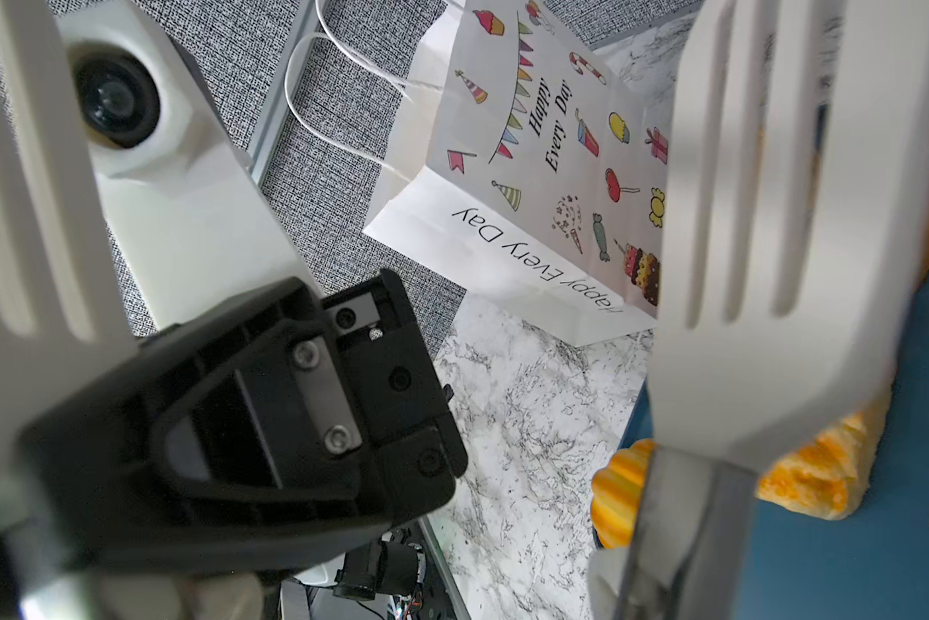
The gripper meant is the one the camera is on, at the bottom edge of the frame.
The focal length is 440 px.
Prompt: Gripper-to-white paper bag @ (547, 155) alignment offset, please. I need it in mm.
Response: right by 84, then up by 63

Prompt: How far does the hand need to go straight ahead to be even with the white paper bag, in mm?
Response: 325

